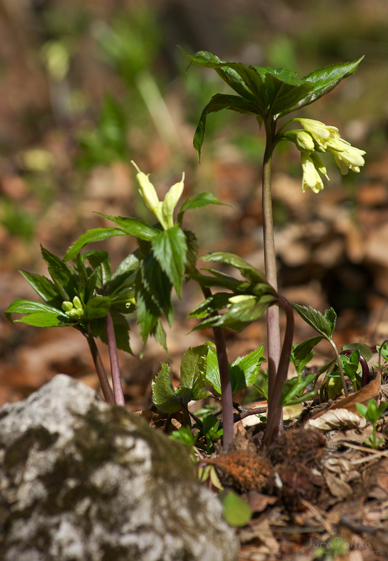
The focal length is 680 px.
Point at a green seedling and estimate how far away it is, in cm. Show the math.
Position in the image: (85, 305)
Opposite edges: (42, 247), (123, 403)
Size in pixels = sqrt((123 - 42)^2 + (403 - 247)^2) = 176 px
Actual size: about 10.6 cm
Distance = focal length * actual size / size in pixels = 680 * 10.6 / 176 = 41.0 cm
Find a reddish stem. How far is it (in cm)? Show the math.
Position in the image: (114, 362)
Opposite edges: (108, 312), (120, 405)
Size in pixels = sqrt((120 - 108)^2 + (405 - 312)^2) = 94 px
Actual size: about 5.6 cm
Distance = focal length * actual size / size in pixels = 680 * 5.6 / 94 = 40.5 cm
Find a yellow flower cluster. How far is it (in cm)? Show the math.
Position in the image: (322, 144)
Opposite edges: (289, 130), (357, 172)
Size in pixels = sqrt((357 - 289)^2 + (172 - 130)^2) = 80 px
Actual size: about 4.5 cm
Distance = focal length * actual size / size in pixels = 680 * 4.5 / 80 = 38.2 cm
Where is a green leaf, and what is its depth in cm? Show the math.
Position in the image: (239, 313)
Opposite edges: (192, 330), (276, 299)
Size in pixels = sqrt((276 - 192)^2 + (330 - 299)^2) = 90 px
Actual size: about 4.6 cm
Distance = focal length * actual size / size in pixels = 680 * 4.6 / 90 = 34.8 cm
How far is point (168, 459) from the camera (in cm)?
34.6
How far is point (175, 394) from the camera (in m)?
0.430
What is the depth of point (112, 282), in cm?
41.5
